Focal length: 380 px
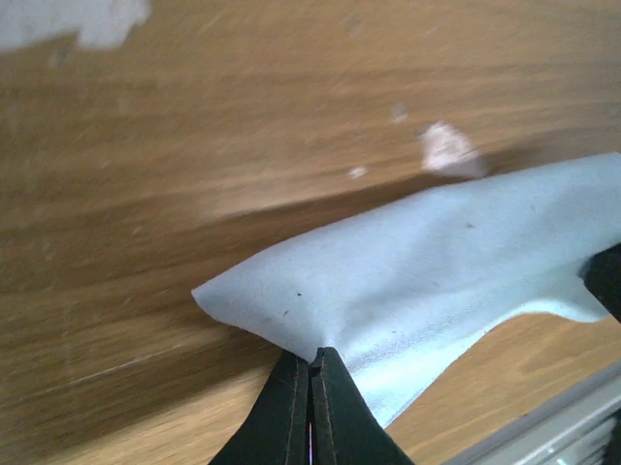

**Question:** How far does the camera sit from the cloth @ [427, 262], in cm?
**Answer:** Roughly 10.5 cm.

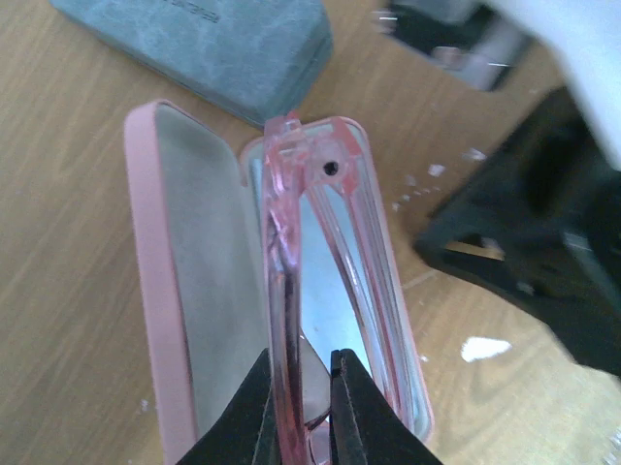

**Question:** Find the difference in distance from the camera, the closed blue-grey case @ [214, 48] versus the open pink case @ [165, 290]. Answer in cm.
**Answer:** Around 6.2 cm, I think.

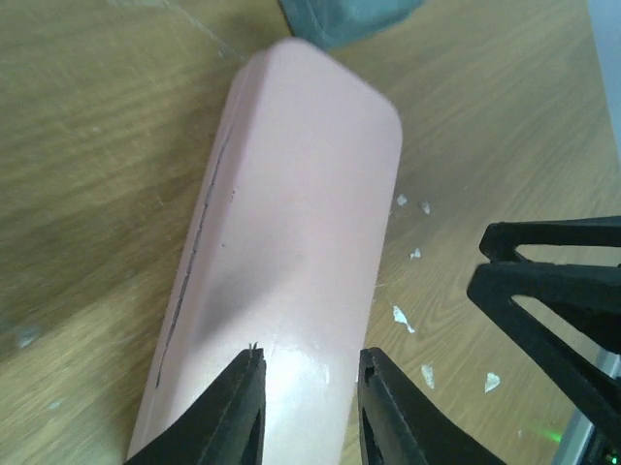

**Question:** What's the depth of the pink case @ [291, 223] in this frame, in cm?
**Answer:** Its depth is about 12.7 cm.

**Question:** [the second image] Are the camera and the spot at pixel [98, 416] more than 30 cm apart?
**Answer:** no

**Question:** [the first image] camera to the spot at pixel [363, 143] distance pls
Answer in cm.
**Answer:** 9.4 cm from the camera.

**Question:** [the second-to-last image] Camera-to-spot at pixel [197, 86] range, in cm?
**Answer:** Roughly 19.8 cm.

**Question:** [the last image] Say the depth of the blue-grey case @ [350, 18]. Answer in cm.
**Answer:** Roughly 14.2 cm from the viewpoint.

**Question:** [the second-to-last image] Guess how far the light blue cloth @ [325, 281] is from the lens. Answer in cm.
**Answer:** Approximately 19.9 cm.

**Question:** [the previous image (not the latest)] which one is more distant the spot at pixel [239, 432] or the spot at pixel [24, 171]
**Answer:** The spot at pixel [24, 171] is deeper.

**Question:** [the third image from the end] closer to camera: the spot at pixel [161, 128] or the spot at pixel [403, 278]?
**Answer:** It looks like the spot at pixel [161, 128] is nearer.

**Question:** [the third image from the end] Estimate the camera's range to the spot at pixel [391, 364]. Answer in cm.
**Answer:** The camera is 11.0 cm from the spot at pixel [391, 364].

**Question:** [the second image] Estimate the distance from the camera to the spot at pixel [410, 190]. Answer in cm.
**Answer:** 19.8 cm.

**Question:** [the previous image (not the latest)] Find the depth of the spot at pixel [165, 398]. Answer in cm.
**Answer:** Estimated at 12.2 cm.

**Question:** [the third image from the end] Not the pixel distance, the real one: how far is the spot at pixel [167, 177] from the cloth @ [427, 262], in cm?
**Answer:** They're about 7.0 cm apart.

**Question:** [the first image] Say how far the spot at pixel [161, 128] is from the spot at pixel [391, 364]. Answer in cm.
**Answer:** Best guess: 8.6 cm.

